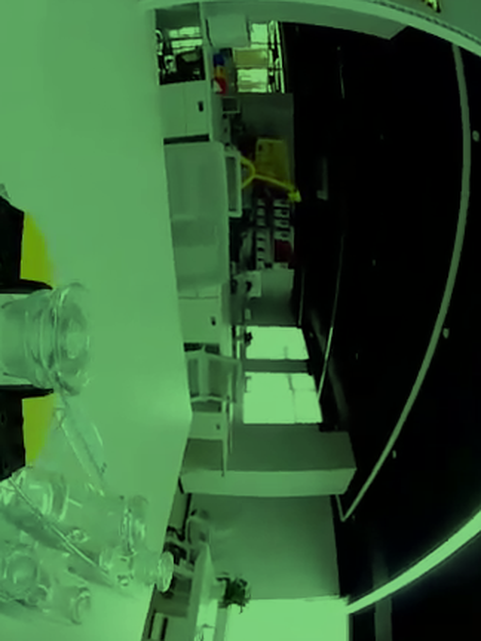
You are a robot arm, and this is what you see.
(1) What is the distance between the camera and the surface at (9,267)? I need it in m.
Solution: Around 0.07 m.
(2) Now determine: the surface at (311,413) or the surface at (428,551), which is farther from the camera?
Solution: The surface at (311,413).
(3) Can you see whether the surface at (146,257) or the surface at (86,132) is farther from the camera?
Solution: The surface at (146,257).
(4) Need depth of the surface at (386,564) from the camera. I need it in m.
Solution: Around 2.60 m.
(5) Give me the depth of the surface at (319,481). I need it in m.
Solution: Around 3.73 m.
